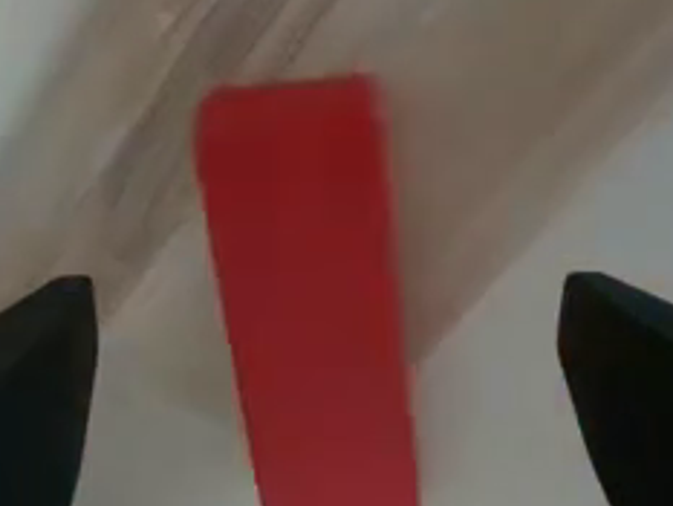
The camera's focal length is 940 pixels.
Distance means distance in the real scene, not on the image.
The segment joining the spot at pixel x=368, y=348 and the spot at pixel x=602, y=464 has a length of 4 cm.
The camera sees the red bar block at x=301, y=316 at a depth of 14 cm.
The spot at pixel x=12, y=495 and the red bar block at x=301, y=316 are 6 cm apart.
